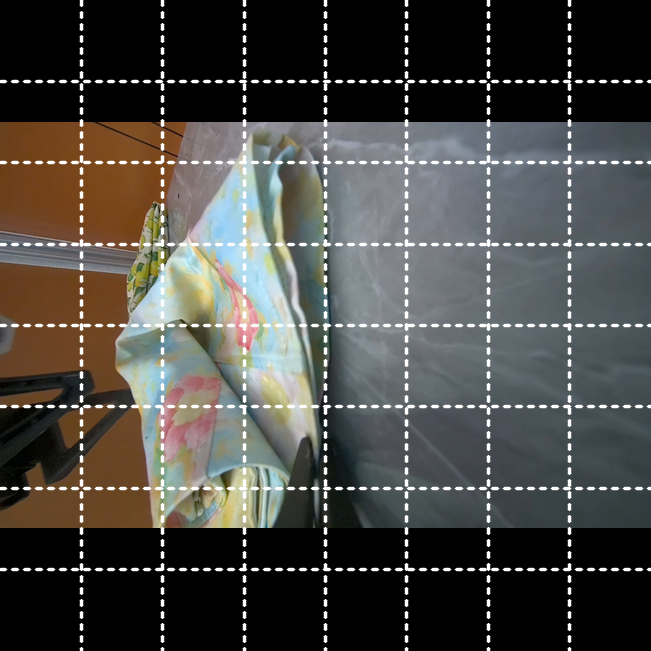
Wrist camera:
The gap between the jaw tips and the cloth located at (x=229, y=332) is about 8.3 centimetres.
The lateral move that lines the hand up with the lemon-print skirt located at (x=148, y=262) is 25.2 centimetres left.
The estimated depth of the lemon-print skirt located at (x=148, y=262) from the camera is 34.5 centimetres.
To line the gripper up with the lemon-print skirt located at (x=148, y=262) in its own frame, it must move 0.3 centimetres up.
